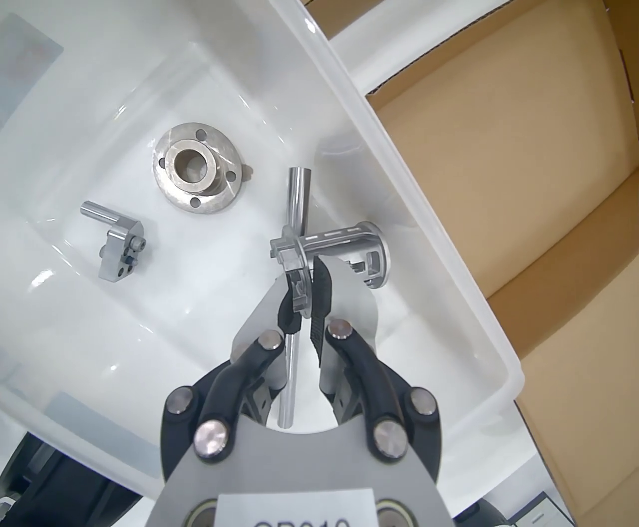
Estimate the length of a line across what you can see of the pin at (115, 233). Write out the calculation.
Actual size ≈ 4.9 cm
Edge pixels: (108, 208), (127, 275)
Size in the image = √((127 − 108)² + (275 − 208)²) = 70 px
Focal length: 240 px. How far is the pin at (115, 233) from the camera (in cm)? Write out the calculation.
Distance from the camera = focal length × actual size / size in the image = 240 × 4.9 / 70 = 16.8 cm
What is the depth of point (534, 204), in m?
0.229
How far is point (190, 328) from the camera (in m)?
0.198
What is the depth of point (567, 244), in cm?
22.4
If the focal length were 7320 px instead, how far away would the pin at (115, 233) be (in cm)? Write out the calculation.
Distance from the camera = focal length × actual size / size in the image = 7320 × 4.9 / 70 = 512.4 cm
